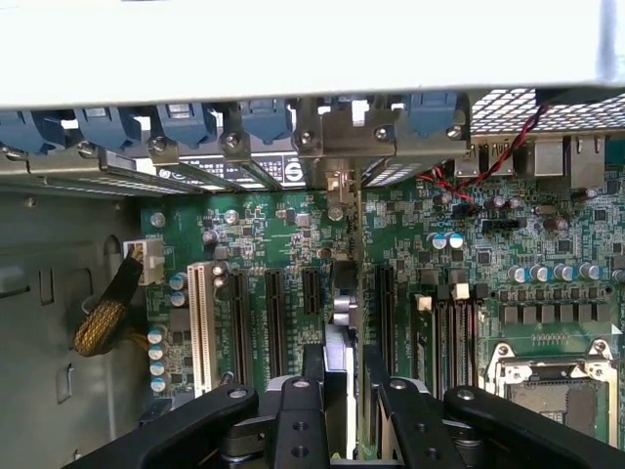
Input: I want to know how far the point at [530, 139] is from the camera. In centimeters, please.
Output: Approximately 18.5 cm
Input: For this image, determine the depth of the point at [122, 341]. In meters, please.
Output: Approximately 0.204 m
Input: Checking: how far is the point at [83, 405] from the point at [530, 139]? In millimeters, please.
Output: Approximately 244 mm
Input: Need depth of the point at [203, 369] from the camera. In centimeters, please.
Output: Approximately 20.9 cm
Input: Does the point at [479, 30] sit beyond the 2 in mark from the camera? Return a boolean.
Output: True
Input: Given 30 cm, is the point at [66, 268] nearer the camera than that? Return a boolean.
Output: True
